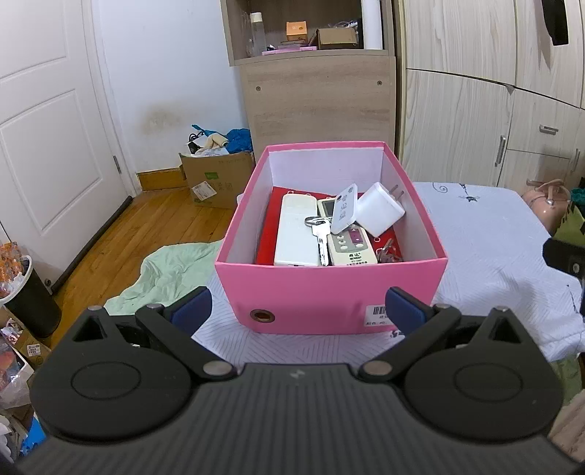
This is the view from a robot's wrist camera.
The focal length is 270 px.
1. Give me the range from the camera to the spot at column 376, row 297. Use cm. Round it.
24 centimeters.
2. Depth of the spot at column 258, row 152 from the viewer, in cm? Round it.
87 centimeters.
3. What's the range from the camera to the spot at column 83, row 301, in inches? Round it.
30 inches.
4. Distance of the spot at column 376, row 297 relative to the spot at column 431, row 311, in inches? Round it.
6 inches.
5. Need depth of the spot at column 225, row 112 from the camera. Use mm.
1147 millimeters.
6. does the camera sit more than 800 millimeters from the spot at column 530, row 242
No.
